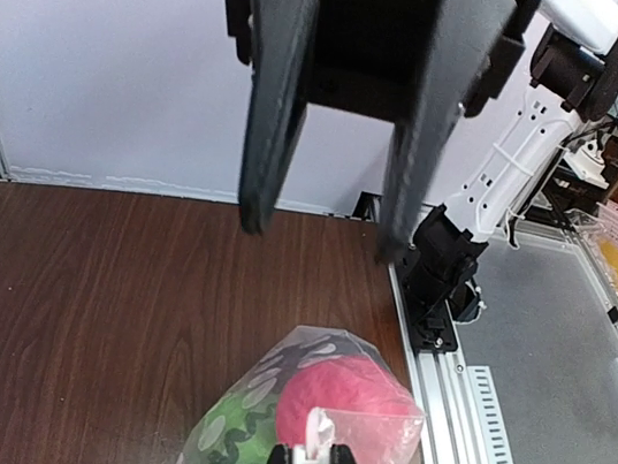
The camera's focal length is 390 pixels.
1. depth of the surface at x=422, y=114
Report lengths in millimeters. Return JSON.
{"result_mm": 80}
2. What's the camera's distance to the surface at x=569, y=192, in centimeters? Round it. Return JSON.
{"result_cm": 109}
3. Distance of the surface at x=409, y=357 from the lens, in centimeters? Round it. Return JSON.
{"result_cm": 47}
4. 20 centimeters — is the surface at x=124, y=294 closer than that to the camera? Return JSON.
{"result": false}
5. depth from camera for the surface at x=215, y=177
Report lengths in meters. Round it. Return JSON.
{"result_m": 0.66}
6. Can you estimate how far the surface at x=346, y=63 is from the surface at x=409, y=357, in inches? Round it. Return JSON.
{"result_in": 17}
